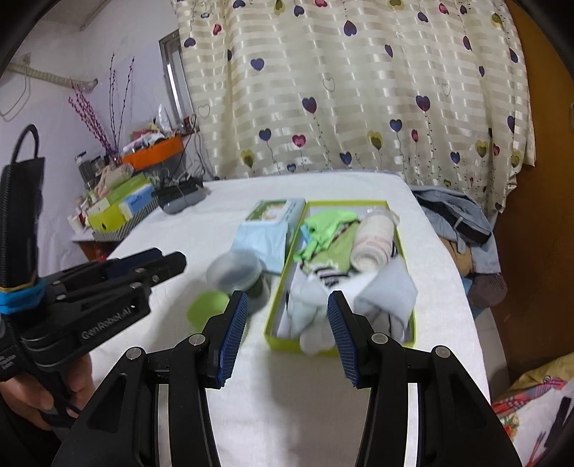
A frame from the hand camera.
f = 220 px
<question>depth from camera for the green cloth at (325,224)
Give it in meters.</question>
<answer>Roughly 0.297 m.</answer>
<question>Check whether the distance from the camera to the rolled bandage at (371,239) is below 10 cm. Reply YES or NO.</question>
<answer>NO.</answer>
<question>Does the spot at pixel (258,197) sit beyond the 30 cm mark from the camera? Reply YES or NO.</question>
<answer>YES.</answer>
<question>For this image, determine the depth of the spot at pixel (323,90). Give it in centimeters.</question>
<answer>That's 58.4 cm.</answer>
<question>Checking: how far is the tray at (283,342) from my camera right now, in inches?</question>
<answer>8.1 in.</answer>
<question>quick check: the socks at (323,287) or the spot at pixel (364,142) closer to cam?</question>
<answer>The socks at (323,287) is nearer the lens.</answer>
